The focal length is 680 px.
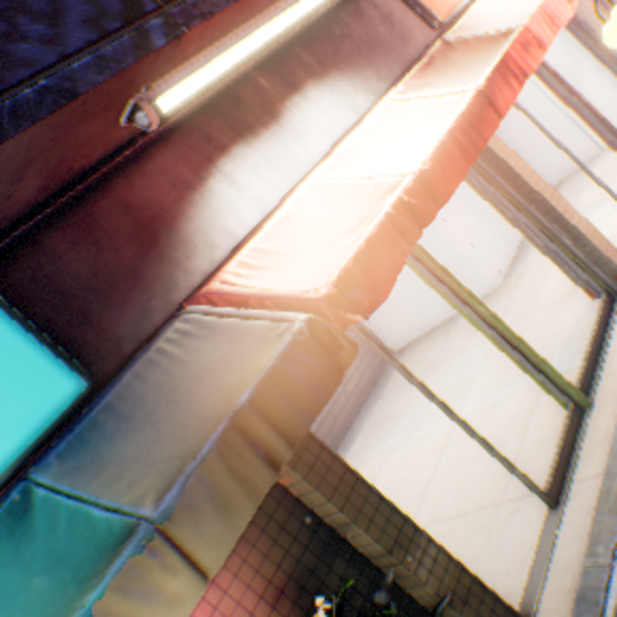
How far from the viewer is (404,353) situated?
484 inches

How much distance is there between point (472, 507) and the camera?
22.1 feet

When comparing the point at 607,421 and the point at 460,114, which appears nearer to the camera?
the point at 460,114

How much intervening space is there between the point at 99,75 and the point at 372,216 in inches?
72.5

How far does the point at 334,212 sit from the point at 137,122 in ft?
4.60

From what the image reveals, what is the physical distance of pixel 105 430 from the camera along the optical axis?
11.5 ft

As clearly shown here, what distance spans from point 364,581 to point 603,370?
3.11 metres

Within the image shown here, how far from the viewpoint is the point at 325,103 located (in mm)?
5352

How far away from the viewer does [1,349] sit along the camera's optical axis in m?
3.50

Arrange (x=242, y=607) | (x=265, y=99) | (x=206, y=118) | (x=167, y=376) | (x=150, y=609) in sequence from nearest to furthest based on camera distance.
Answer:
(x=150, y=609)
(x=167, y=376)
(x=242, y=607)
(x=206, y=118)
(x=265, y=99)

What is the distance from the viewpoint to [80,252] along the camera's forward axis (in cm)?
395

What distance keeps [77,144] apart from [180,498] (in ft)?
6.02

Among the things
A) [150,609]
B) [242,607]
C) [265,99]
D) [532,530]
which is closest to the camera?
[150,609]

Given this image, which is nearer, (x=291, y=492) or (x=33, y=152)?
(x=33, y=152)

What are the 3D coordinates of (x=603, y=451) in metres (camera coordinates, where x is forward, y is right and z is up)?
(5.56, 2.39, -1.12)

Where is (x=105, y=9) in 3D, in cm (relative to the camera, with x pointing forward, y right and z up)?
(328, -100, 148)

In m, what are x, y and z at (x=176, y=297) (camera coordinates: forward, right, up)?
(4.11, -0.76, 0.09)

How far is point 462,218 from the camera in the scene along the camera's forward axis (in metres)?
10.6

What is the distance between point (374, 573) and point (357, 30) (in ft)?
14.4

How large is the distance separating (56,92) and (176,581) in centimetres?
208

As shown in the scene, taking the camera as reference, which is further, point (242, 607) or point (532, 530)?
point (532, 530)

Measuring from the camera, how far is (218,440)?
308cm

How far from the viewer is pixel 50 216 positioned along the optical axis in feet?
12.8
